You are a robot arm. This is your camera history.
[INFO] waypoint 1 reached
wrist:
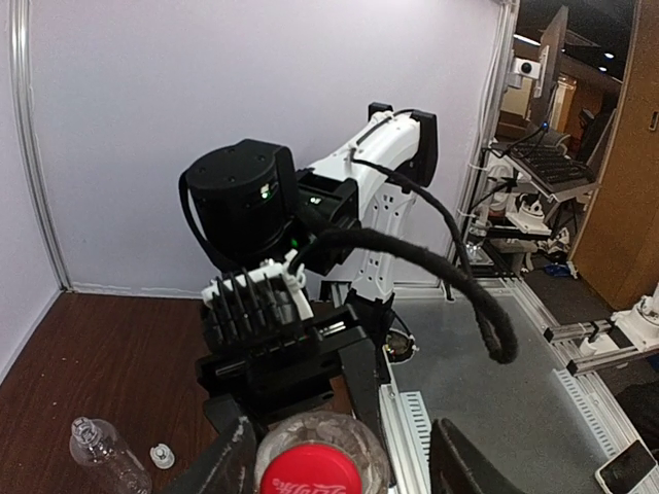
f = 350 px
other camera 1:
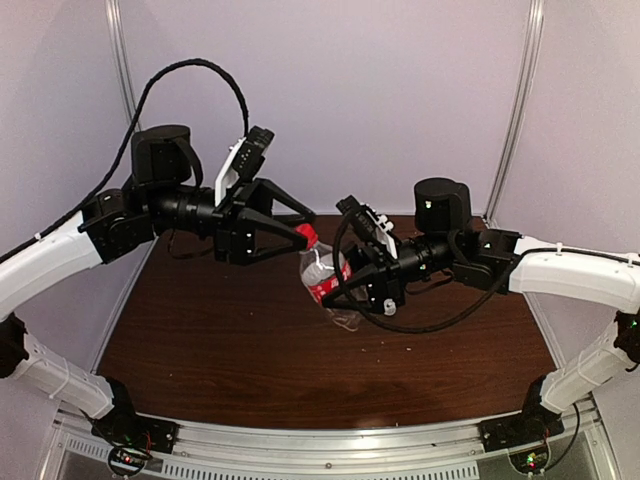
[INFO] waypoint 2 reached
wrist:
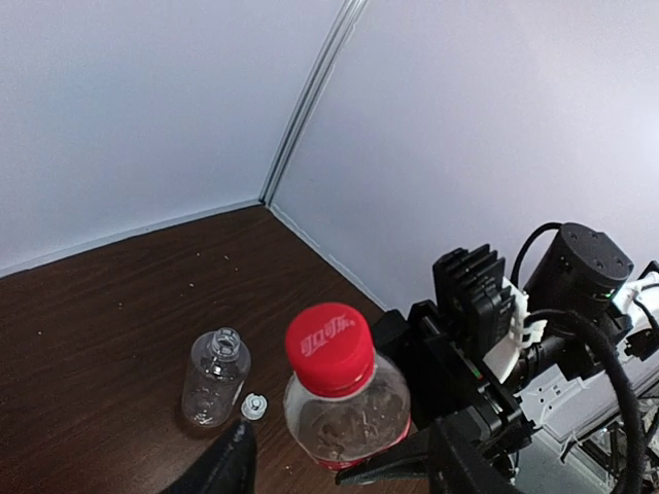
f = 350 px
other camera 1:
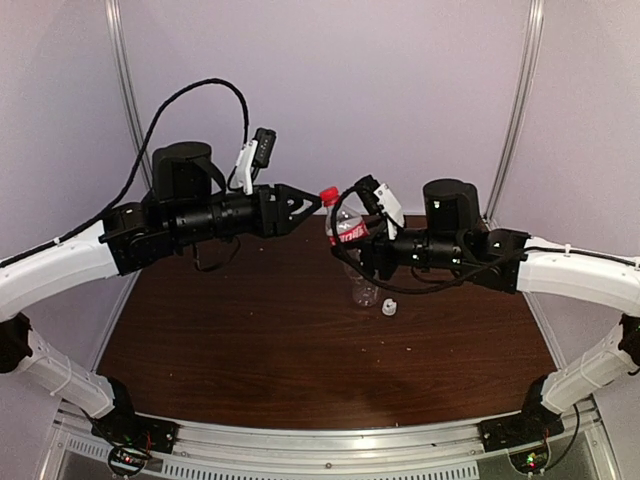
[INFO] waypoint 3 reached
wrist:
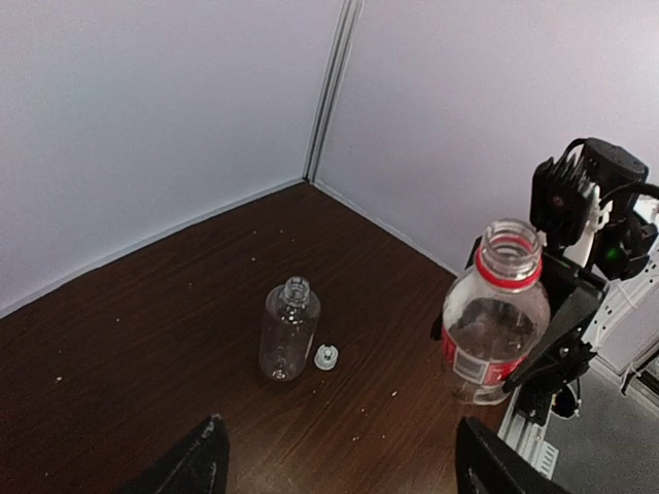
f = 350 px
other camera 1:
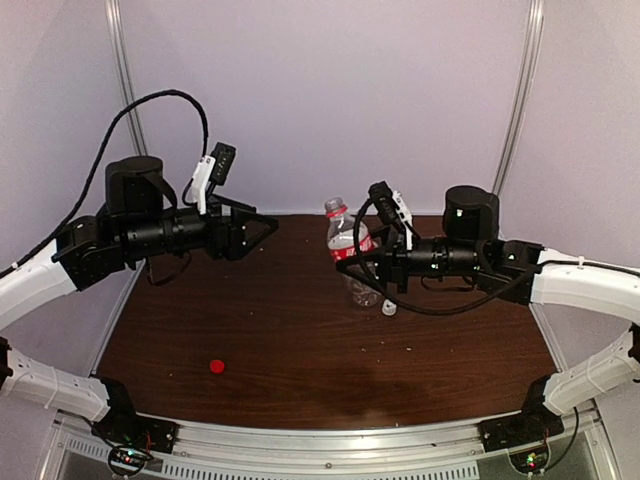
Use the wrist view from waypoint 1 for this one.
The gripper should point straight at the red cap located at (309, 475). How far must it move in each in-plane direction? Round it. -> 1 cm to the left, 0 cm down
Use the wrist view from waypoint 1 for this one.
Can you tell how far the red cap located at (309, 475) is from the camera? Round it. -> 8 cm
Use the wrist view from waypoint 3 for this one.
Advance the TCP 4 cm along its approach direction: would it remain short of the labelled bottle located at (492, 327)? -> yes
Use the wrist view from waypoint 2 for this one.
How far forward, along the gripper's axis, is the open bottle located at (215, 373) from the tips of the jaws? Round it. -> 19 cm
